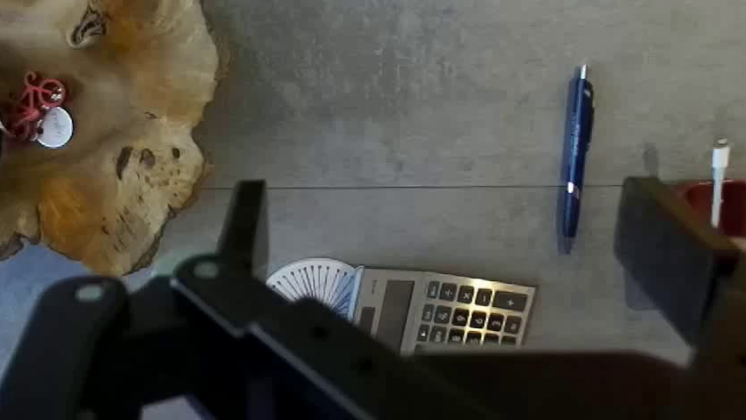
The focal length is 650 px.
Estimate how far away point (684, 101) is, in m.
0.475
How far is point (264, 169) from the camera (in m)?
0.493
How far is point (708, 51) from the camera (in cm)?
46.7
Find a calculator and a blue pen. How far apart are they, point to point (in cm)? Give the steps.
Calculator: at (427, 311), depth ≈ 49.5 cm
Blue pen: at (581, 104), depth ≈ 46.8 cm
Difference in the image plane ≈ 18.9 cm
Depth difference = 49.5 - 46.8 = 2.7 cm
Distance = √(difference in the image plane² + depth difference²) = √(18.9² + 2.7²) = 19.1 cm
